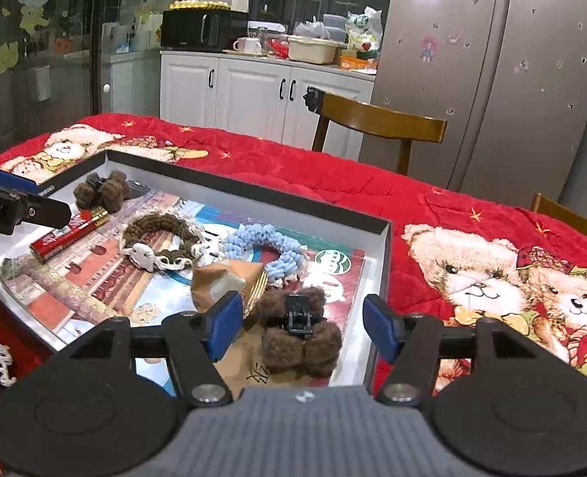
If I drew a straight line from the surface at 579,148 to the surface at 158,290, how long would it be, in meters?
~1.576 meters
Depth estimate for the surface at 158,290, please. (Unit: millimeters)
Depth: 219 millimeters.
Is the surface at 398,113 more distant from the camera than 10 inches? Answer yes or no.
Yes.
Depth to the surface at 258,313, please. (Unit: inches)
It's roughly 7.7 inches from the lens.
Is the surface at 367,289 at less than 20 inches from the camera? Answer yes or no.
Yes.
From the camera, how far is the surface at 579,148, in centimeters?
Maybe 96.9 centimeters.
